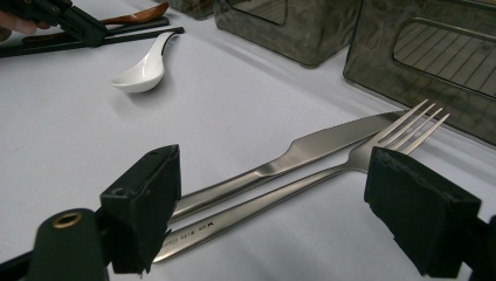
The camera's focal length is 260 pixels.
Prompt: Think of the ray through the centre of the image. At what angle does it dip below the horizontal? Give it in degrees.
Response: 48

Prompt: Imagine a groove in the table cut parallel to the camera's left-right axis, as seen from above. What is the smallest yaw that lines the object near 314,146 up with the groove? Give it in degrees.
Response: 24

